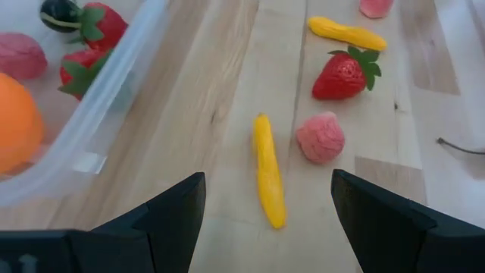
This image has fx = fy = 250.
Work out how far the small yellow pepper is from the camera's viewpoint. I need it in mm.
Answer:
About 142 millimeters
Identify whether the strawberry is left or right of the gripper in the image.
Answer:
Right
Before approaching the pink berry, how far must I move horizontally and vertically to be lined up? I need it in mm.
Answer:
Right 34 millimeters and up 8 millimeters
